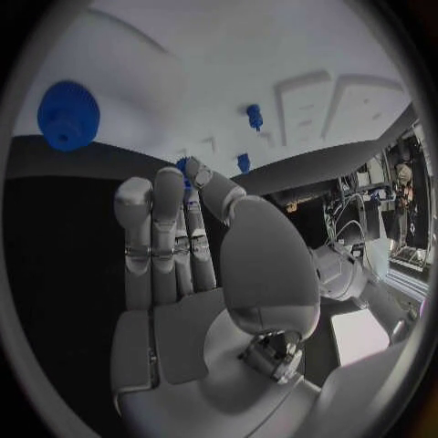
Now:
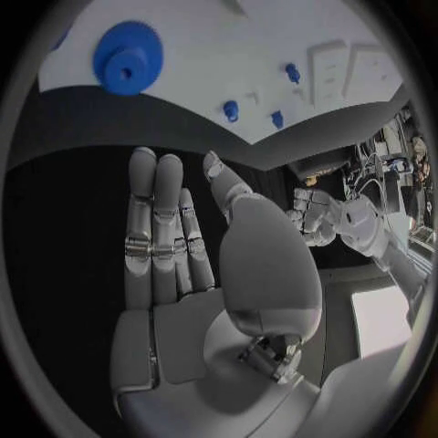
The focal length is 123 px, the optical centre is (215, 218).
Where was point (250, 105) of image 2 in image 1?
[208, 150]
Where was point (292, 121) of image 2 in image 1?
[260, 164]
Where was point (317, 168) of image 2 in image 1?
[296, 197]
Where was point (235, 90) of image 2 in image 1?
[186, 136]
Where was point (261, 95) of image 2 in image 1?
[219, 140]
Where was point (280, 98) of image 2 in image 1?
[243, 142]
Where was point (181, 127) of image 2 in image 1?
[138, 167]
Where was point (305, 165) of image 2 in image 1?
[283, 195]
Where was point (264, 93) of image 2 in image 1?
[222, 138]
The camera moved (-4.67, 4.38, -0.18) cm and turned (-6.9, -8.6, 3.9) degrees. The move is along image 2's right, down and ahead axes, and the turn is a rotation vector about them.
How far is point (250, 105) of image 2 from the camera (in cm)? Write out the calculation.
Match in image 1: (208, 150)
Lens distortion: too large to triangulate
Estimated depth ≈ 15.6 cm
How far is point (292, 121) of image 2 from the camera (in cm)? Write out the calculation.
Match in image 1: (260, 164)
Lens distortion: too large to triangulate
Estimated depth ≈ 20.2 cm
